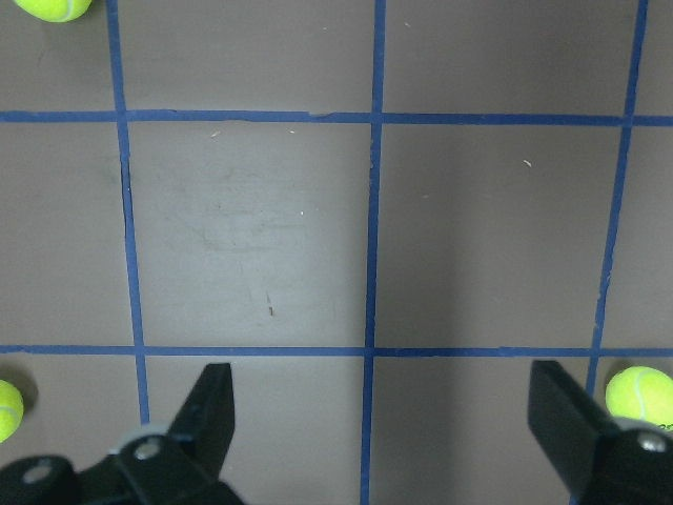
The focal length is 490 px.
1. Checking: how far is pixel (448, 217) from my camera right now in m?
0.480 metres
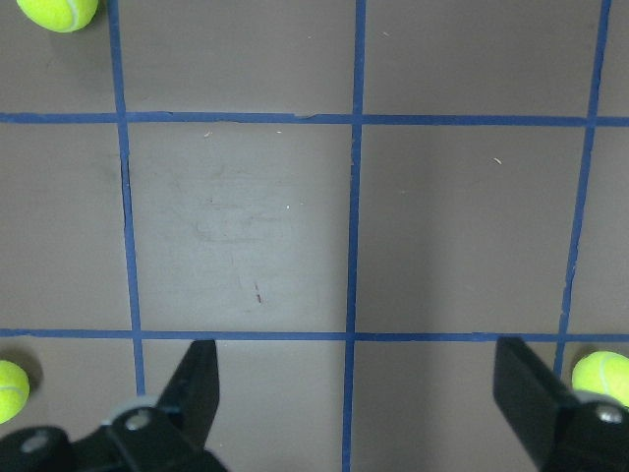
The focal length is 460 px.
2. Checking: how far is pixel (603, 214) from my camera right now in m?
0.484 metres
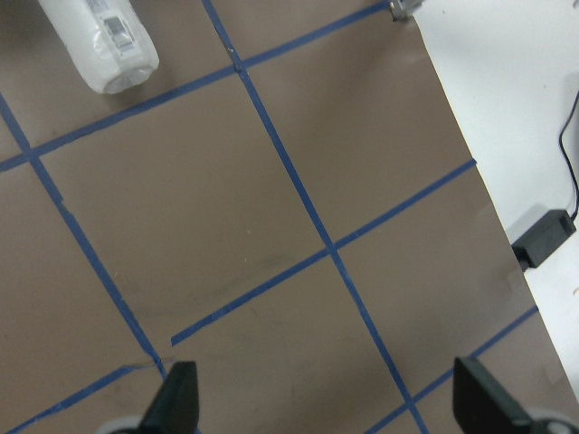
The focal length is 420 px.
3. Checking: how far is pixel (261, 311) from my camera right now in m?
0.497 metres
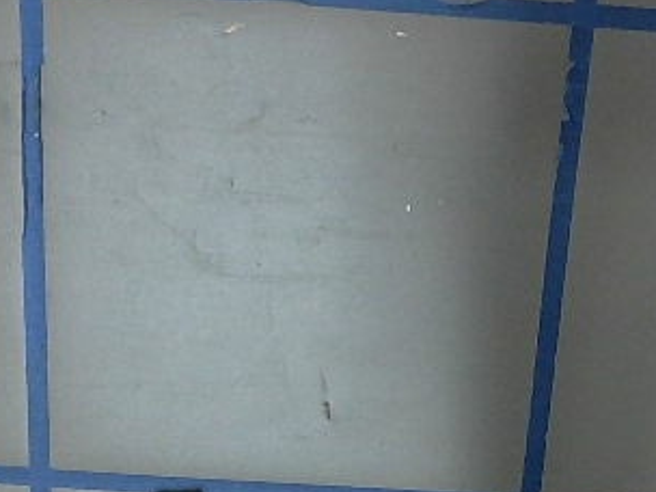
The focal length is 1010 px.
4. Checking: how far is pixel (14, 50) from my camera right now in m?
0.453 metres
